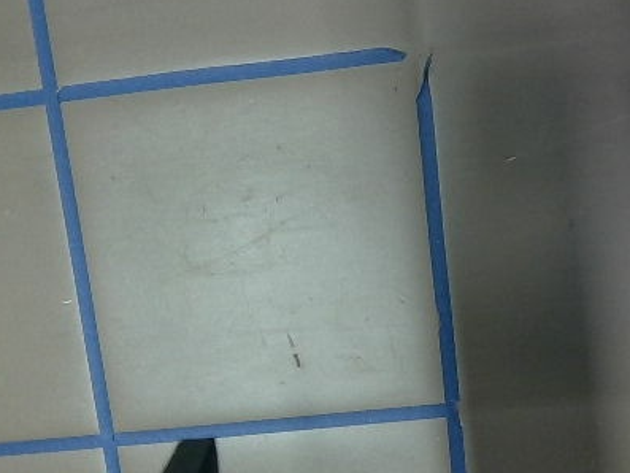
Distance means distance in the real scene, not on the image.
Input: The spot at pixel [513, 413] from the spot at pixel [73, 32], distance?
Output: 14.8 in.
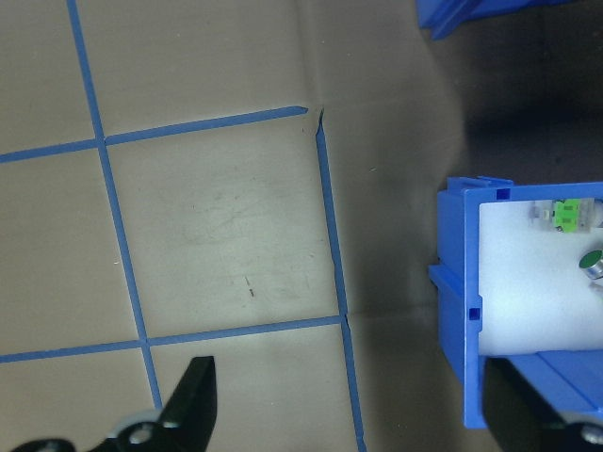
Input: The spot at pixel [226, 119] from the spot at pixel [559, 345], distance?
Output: 16.9 in.
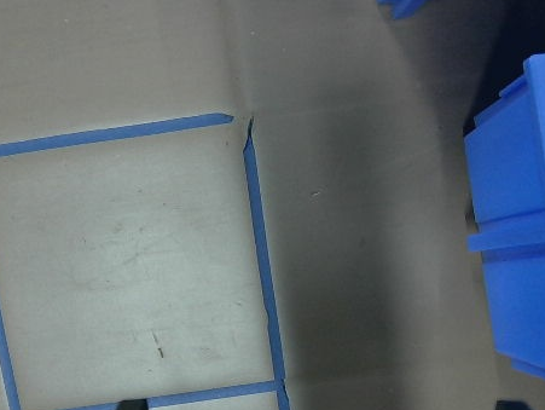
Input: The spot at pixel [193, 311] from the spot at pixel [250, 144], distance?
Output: 6.0 in.
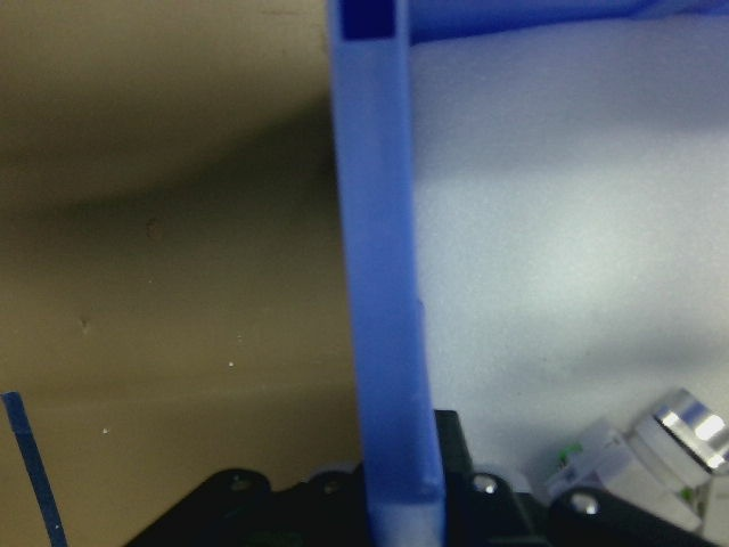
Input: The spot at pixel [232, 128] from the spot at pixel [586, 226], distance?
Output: 5.7 in.
